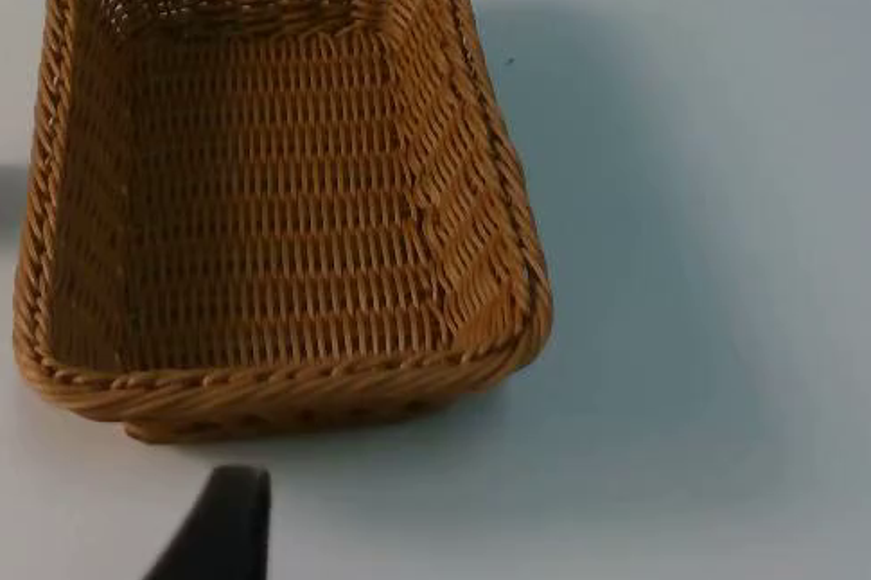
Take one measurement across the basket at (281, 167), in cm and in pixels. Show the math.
Physical size ≈ 20.7 cm
Edge pixels: (28, 185), (521, 165)
Size in the image = √((521 - 28)² + (185 - 165)²) = 493 px
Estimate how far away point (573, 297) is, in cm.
49.8
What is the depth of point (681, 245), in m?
0.518
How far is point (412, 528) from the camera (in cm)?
42.4
